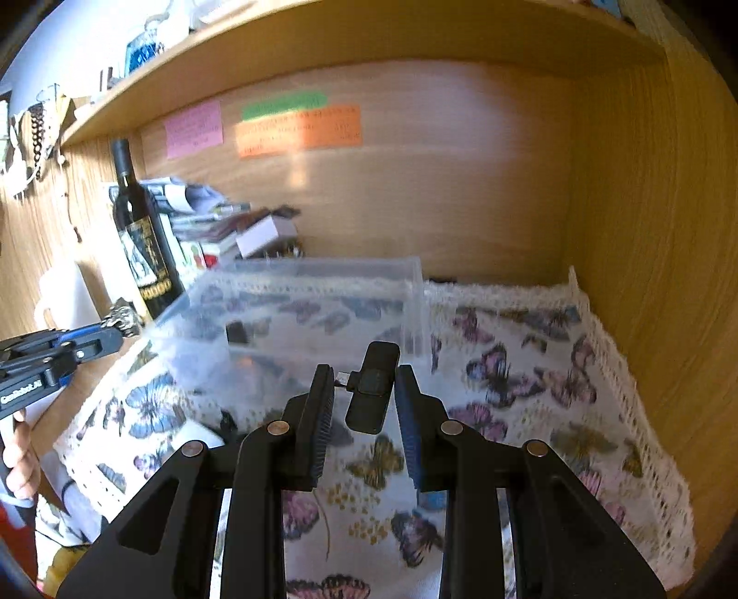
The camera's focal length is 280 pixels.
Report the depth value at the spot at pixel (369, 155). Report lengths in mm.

368 millimetres

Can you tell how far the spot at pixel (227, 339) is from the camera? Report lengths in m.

0.31 metres

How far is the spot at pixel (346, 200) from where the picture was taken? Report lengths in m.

0.41 metres

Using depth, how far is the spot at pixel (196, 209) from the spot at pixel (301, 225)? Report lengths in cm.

18 centimetres

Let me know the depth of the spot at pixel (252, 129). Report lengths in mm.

368 millimetres

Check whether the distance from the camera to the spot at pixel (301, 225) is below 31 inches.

Yes

